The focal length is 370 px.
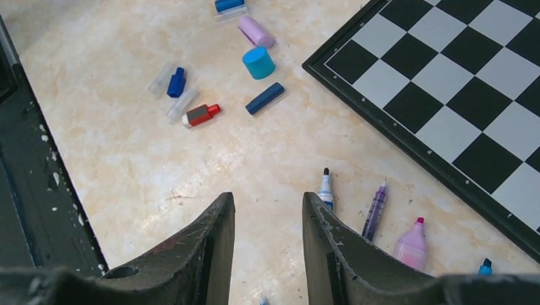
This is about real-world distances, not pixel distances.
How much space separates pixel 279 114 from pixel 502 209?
0.204m

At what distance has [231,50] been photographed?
0.410 m

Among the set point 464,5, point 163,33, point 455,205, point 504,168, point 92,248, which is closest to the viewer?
point 504,168

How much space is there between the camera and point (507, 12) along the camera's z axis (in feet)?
1.015

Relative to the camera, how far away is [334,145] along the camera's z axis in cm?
33.7

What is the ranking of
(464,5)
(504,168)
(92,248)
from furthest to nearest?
(92,248) > (464,5) > (504,168)

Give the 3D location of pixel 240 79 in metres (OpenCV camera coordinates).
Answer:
(-0.031, -0.077, 0.393)

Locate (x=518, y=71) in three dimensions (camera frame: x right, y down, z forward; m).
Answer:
(0.199, -0.065, 0.290)

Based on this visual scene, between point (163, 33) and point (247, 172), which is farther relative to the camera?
point (163, 33)

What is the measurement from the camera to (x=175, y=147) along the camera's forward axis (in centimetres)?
38.7

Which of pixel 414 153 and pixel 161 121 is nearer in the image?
pixel 414 153

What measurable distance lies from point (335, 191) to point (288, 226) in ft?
0.168

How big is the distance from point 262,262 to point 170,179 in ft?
0.422

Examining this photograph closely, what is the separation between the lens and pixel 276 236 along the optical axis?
1.064 feet

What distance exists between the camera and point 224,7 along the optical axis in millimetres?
420

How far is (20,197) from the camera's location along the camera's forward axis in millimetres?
421

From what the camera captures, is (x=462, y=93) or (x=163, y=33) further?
(x=163, y=33)

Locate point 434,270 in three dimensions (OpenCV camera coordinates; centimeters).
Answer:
(12.5, 9.0, 27.9)

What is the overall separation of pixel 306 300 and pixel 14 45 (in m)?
0.525

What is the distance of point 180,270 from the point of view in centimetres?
7.5

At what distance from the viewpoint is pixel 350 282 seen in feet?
0.218

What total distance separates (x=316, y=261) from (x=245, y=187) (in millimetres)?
250

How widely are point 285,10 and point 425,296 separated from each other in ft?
1.330
